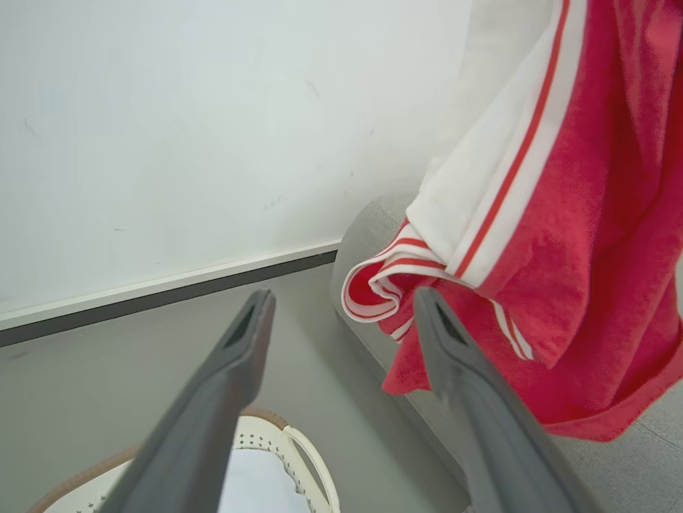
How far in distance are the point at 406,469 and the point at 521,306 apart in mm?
520

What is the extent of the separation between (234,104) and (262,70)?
2.83 inches

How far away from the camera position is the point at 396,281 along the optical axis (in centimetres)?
20.2

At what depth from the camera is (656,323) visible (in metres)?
0.147

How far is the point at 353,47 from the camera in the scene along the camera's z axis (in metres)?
0.647

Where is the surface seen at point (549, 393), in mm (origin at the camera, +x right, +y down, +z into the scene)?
(104, 68, 169)

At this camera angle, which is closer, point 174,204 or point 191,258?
point 174,204

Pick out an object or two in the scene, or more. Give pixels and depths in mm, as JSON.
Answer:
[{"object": "pale sheet", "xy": [257, 484], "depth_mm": 443}, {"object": "hanging jersey", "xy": [591, 213], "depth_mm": 140}]

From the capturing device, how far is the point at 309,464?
42.2 centimetres

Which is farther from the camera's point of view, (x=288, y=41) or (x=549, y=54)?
(x=288, y=41)

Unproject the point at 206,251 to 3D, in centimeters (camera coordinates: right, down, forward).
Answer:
(-28.0, -0.9, 71.6)

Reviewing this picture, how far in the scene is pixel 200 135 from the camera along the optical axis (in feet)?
1.906

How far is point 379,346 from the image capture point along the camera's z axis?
1.872 ft

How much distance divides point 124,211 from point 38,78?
0.216 meters

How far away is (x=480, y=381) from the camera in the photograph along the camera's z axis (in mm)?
72

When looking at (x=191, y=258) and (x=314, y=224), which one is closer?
(x=191, y=258)

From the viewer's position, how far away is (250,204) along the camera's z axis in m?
0.713

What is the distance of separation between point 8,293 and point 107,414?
0.258 m
